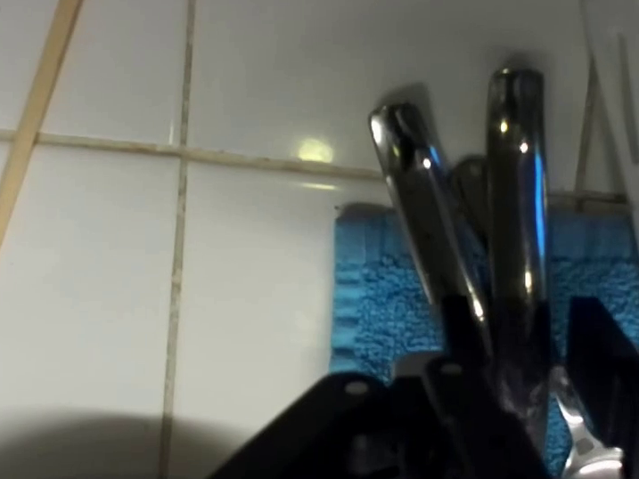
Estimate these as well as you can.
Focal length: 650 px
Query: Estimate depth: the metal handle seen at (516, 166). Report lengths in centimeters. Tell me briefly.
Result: Roughly 16.8 centimeters from the viewpoint.
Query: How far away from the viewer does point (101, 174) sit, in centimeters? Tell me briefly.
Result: Depth: 19.3 centimeters.
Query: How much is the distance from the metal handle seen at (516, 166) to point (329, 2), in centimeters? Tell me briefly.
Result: Around 6.7 centimeters, point to point.
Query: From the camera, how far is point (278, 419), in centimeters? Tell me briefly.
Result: Around 11.2 centimeters.
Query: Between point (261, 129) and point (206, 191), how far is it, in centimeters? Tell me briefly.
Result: About 2.3 centimeters apart.
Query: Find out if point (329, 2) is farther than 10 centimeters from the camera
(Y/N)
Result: Y.
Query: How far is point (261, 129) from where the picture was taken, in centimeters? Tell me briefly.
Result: Depth: 18.5 centimeters.
